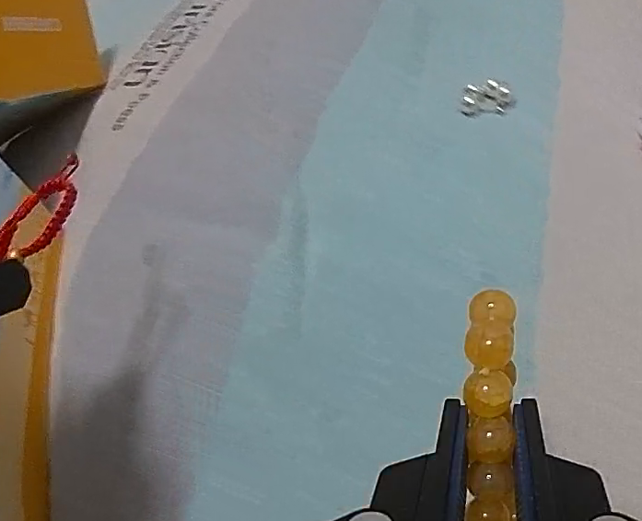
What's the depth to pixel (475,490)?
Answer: 0.104 metres
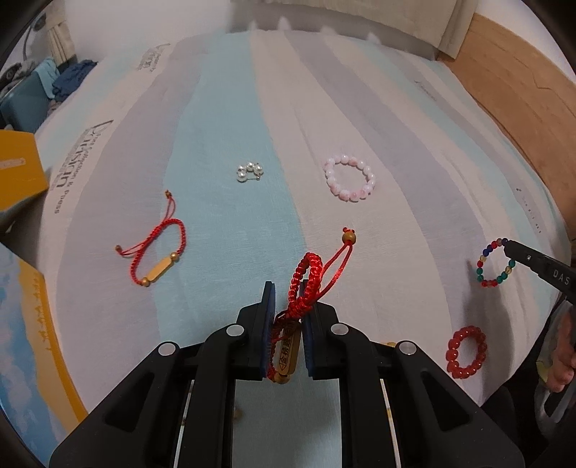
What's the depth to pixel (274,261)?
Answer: 0.199 metres
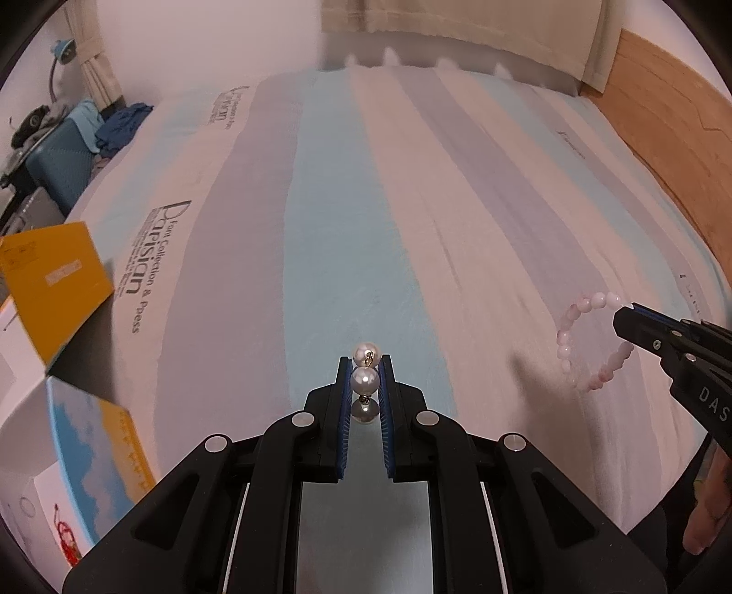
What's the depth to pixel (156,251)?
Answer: 0.335 metres
